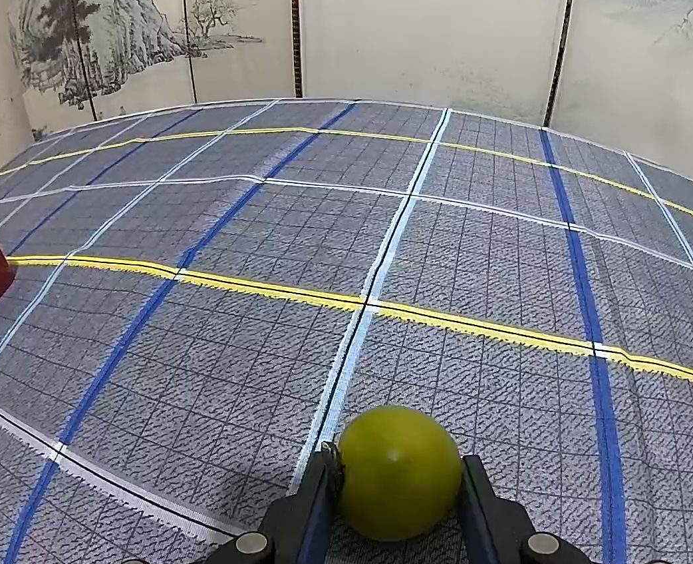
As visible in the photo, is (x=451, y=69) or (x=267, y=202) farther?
(x=451, y=69)

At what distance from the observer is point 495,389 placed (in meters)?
0.142

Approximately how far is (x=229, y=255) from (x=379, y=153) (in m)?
0.159

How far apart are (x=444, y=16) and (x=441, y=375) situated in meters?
0.714

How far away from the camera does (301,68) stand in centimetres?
76.6

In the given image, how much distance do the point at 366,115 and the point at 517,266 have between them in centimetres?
27.1

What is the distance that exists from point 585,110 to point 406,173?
1.844ft

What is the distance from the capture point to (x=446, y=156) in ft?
1.027

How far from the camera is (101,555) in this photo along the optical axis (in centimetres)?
9.7

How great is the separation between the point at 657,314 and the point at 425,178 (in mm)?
175

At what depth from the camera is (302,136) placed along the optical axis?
0.359 m

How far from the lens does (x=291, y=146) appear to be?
0.338 metres

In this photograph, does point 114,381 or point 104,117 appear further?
point 104,117

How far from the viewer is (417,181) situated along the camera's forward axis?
275 millimetres

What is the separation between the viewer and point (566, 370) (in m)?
0.146

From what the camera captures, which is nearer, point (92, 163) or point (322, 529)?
point (322, 529)

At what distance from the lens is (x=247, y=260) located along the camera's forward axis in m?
0.211

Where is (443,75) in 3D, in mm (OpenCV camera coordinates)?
(168, -398, 690)

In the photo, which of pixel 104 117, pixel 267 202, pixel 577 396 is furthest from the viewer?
pixel 104 117

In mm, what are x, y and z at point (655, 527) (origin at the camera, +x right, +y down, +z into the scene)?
(104, 79, 90)

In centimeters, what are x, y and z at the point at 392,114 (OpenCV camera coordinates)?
(4.3, -17.9, 40.6)

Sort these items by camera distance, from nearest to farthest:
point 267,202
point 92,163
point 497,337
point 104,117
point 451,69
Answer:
1. point 497,337
2. point 267,202
3. point 92,163
4. point 451,69
5. point 104,117

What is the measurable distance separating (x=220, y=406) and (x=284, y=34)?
84.2 cm
